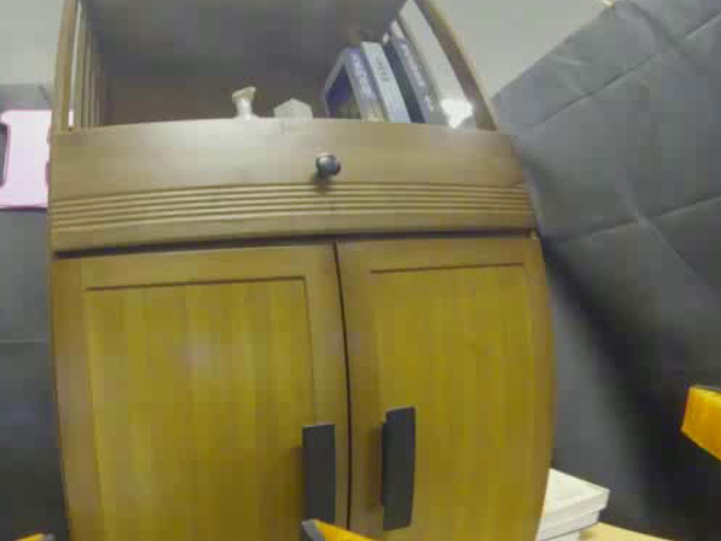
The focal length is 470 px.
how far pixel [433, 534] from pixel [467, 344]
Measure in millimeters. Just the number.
159
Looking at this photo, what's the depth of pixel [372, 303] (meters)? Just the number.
0.295
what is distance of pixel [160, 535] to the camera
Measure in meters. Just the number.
0.224
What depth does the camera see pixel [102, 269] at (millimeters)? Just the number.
233
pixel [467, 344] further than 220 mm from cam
Yes
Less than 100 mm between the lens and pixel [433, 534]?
No
